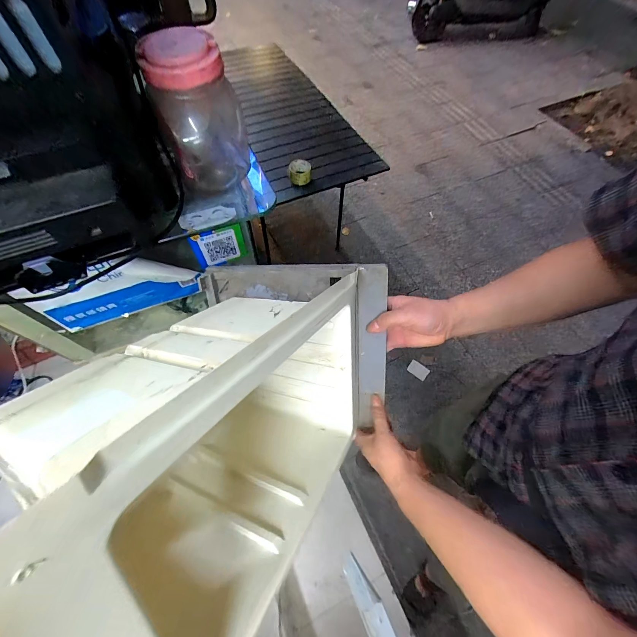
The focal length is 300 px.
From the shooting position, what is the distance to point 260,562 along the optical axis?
330 millimetres

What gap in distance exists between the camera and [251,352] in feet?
0.755

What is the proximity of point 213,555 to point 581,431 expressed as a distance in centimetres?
40.6

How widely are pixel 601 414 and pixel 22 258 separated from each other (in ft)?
2.191

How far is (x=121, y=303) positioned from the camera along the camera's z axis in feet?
2.010

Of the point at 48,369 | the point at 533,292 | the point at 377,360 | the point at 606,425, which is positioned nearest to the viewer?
the point at 606,425

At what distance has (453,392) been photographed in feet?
4.554

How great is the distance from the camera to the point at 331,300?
0.350 meters

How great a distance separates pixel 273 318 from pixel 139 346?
0.493ft

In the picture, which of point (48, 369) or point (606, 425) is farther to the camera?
point (48, 369)

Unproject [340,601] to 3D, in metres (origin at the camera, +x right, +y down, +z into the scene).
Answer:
(0.070, 0.892, 0.933)

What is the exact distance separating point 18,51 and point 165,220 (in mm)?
281

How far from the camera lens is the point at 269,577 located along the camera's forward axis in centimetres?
31.8

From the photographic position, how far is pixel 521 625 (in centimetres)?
26.5

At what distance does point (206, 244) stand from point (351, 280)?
1.101 ft

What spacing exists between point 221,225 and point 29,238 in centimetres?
27.2

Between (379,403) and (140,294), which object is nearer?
(379,403)

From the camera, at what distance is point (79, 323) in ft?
2.006

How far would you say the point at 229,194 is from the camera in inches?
20.29

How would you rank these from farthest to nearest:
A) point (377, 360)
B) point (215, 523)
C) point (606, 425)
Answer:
1. point (377, 360)
2. point (215, 523)
3. point (606, 425)

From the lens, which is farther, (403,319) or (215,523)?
(403,319)

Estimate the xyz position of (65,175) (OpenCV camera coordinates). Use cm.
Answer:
(-33.0, -18.7, 38.6)

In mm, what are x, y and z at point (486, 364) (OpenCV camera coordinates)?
(776, 211, 1363)
